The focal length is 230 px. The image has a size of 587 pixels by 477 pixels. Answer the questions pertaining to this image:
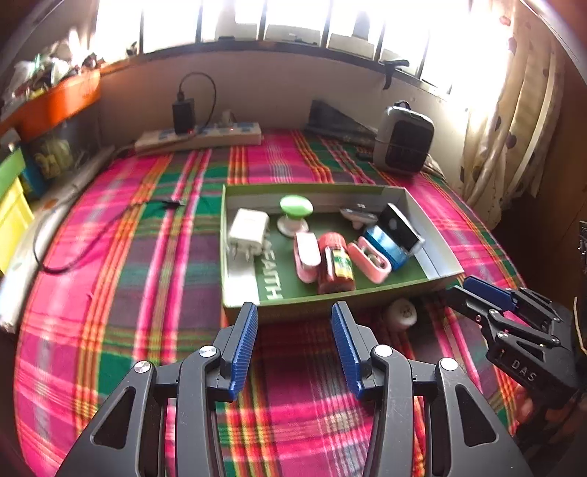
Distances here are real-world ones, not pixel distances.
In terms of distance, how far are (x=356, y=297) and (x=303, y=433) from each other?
11.0 centimetres

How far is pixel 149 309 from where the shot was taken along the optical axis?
6.41 inches

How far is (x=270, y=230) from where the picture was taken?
9.53 inches

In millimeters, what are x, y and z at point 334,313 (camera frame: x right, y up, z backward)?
(21, -33, -110)

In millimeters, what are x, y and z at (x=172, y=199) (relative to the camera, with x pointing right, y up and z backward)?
(-151, 62, -251)

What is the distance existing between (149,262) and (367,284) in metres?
0.218

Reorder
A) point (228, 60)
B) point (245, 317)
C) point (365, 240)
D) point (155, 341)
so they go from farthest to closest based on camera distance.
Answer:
point (228, 60) > point (365, 240) > point (155, 341) > point (245, 317)

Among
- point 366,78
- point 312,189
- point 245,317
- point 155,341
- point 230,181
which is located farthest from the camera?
point 366,78

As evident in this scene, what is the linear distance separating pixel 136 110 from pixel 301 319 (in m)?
0.563

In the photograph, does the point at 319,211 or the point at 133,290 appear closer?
the point at 133,290

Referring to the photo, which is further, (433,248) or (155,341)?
(433,248)

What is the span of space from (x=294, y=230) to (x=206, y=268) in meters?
0.099

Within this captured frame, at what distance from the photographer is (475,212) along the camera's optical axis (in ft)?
1.240

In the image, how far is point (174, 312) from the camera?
167 millimetres

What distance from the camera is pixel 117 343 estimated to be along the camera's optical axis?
13.5 centimetres

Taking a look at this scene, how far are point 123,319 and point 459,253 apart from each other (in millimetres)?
415

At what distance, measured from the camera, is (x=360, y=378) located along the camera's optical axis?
2.73 inches

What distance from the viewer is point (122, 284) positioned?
172 mm

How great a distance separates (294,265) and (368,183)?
0.725 ft

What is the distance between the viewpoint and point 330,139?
0.483 meters

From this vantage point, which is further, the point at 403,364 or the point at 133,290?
the point at 133,290

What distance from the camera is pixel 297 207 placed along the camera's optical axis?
226 millimetres

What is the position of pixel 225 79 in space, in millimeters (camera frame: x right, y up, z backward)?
(-148, 370, -374)
